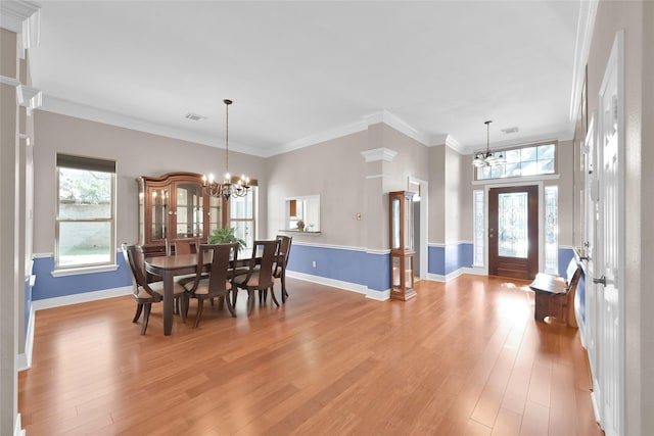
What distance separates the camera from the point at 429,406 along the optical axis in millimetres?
1937

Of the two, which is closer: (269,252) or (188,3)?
(188,3)

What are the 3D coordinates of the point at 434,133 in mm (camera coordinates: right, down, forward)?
(2183, -1718, 5605)

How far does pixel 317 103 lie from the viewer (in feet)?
13.6

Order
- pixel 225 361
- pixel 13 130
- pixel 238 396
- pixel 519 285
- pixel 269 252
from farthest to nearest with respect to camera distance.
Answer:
pixel 519 285
pixel 269 252
pixel 225 361
pixel 238 396
pixel 13 130

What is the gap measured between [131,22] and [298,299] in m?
3.88

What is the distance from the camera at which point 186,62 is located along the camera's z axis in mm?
3074

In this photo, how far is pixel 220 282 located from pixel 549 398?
11.0ft

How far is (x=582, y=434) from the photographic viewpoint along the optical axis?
1699mm

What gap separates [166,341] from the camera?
117 inches

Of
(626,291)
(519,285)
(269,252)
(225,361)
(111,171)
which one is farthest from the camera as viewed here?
(519,285)

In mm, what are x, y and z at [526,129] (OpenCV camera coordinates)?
(3775, -1680, 5230)

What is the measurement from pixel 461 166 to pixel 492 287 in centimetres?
288

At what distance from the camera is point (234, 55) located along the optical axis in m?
2.94

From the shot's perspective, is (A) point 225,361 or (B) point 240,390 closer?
(B) point 240,390

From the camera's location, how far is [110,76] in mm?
3355

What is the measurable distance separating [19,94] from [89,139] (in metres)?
3.45

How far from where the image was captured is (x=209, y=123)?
197 inches

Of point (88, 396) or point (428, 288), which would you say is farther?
point (428, 288)

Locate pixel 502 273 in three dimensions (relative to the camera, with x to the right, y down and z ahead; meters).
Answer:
(3.91, 1.23, 6.17)

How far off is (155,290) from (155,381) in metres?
1.34

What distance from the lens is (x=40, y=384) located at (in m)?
2.20

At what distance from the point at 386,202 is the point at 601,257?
2.94 m
